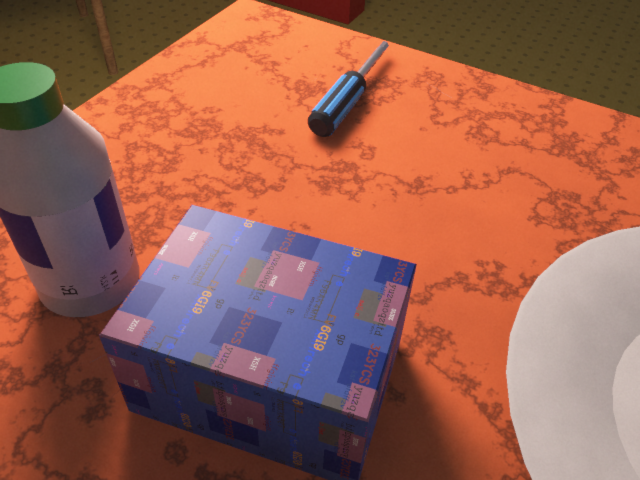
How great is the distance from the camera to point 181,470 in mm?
268

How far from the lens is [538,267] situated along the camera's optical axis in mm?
355

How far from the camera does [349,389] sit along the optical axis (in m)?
0.228

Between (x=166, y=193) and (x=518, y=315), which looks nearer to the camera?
(x=518, y=315)

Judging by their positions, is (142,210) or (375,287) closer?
(375,287)

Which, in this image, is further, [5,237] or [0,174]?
[5,237]

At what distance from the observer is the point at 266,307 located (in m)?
0.253

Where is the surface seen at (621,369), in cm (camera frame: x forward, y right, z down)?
(30.5, 14.8, 6.3)

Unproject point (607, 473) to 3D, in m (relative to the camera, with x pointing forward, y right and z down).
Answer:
(0.263, 0.122, 0.099)

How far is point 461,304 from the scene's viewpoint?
33.5 centimetres

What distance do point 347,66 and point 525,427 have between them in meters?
0.325

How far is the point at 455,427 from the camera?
0.286 metres

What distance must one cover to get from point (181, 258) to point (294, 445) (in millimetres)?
92

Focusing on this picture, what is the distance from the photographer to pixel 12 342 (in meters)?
0.310

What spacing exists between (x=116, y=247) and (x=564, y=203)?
0.886 feet

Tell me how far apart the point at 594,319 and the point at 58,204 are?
26.3cm

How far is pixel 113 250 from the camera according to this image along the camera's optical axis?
0.306m
